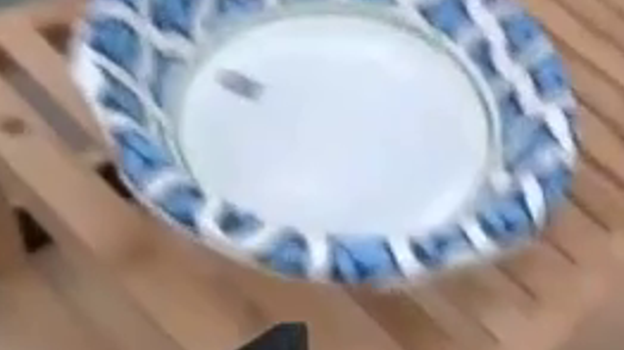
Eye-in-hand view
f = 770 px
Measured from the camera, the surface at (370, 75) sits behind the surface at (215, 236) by 9.2 cm.
